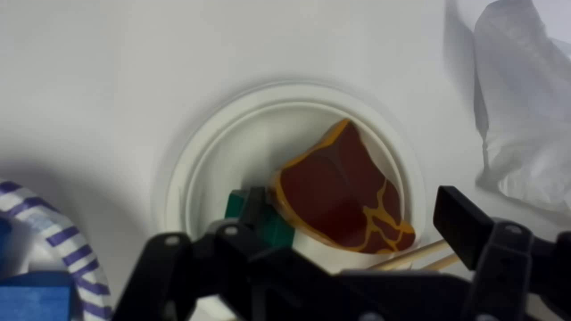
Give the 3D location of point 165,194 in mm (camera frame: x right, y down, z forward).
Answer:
(-74, 20, 199)

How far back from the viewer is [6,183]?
0.498 ft

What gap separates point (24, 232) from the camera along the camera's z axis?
0.18 metres

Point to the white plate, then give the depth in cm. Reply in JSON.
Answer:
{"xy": [189, 160], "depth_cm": 18.8}

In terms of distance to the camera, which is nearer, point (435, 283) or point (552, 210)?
point (435, 283)

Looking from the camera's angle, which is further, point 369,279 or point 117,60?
point 117,60

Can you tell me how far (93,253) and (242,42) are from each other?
14.0cm

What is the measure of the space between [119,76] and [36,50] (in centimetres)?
4.5

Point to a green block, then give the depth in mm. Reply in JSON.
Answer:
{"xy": [279, 230], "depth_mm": 183}

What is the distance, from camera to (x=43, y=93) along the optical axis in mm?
185

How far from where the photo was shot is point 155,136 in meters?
0.20

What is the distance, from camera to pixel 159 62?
0.628 ft

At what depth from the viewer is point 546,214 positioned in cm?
23.2

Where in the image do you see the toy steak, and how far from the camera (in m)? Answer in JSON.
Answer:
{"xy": [334, 191], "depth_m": 0.181}

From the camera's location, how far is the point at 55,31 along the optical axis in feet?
0.60

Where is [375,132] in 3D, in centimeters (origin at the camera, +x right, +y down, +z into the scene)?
(5.5, -1.9, 20.7)

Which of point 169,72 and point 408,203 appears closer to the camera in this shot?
point 169,72

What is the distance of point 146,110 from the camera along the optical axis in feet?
0.63

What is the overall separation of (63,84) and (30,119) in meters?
0.03

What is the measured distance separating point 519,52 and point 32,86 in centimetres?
28.0
